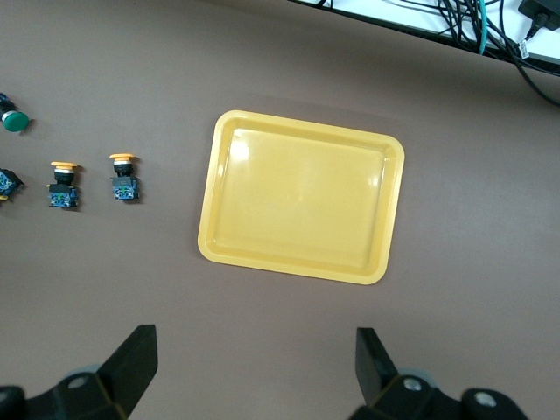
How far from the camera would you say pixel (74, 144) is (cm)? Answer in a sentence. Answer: The camera is 60.1 cm from pixel (74, 144).
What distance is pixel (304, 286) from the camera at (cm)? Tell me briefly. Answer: Somewhere near 61.4 cm.
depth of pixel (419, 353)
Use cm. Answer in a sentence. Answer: The depth is 62.2 cm.
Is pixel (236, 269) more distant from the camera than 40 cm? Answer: Yes
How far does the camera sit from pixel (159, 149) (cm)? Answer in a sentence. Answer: I'd estimate 60.5 cm.
